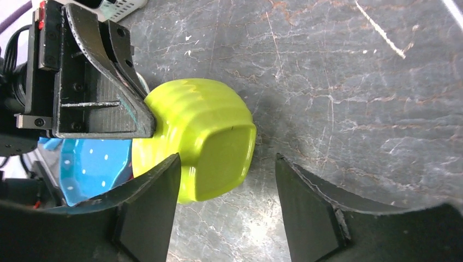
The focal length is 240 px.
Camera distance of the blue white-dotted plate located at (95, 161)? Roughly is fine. 0.35 m
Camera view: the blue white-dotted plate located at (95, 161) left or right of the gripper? left
